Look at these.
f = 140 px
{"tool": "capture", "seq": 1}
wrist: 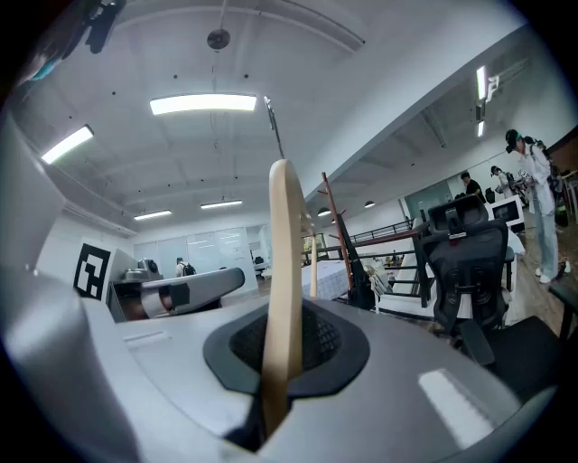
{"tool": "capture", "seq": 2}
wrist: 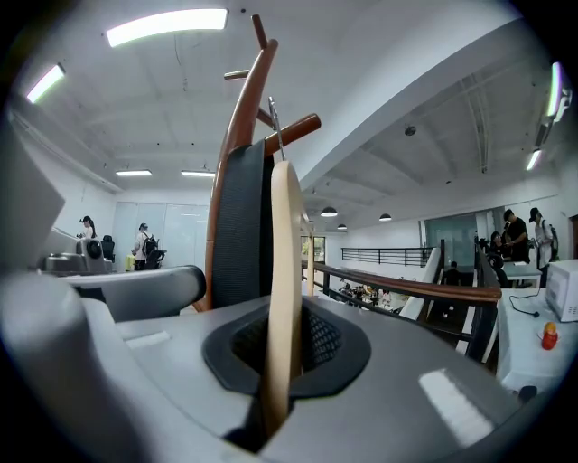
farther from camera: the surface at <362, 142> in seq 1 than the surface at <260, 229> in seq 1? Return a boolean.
False
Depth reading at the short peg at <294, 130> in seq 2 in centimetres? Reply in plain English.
About 12 centimeters from the camera.
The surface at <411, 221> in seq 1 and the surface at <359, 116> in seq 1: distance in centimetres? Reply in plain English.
approx 573 centimeters
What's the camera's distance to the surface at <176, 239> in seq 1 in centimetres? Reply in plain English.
About 391 centimeters from the camera.
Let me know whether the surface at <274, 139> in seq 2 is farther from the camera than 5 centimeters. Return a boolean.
True
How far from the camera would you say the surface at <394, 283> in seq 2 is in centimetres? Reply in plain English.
68 centimeters or so.
